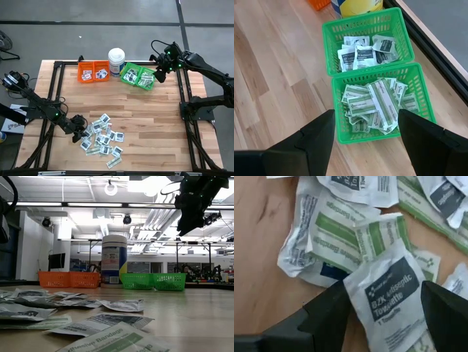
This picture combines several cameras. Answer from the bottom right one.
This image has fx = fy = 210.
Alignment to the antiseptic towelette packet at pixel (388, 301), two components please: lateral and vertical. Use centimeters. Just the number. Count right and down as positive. [+0.1, +0.7]
